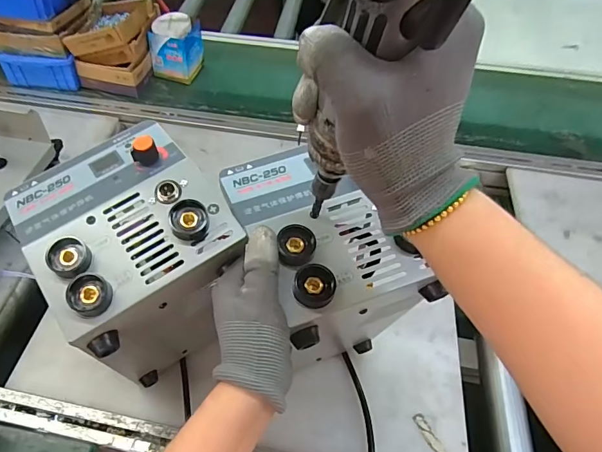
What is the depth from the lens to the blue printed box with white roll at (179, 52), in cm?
96.3
